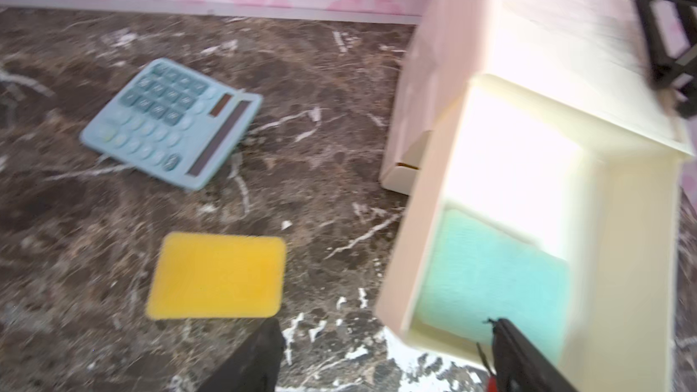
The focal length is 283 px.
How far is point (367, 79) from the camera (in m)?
0.42
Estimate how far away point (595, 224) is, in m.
0.25
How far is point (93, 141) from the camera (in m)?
0.28
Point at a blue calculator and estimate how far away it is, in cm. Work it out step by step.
Pixel: (170, 122)
Endpoints: (147, 172), (192, 70)
Size in pixels = sqrt((192 - 147)^2 + (172 - 70)^2) = 111 px
True size: about 12.2 cm
Depth = focal length * true size / size in pixels = 283 * 12.2 / 111 = 31.1 cm
